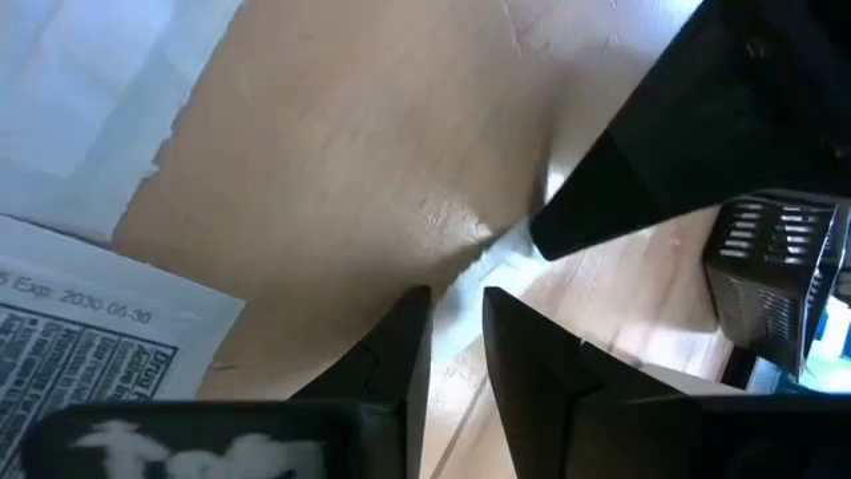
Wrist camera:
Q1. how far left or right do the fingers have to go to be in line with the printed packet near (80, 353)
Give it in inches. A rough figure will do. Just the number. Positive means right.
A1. -2

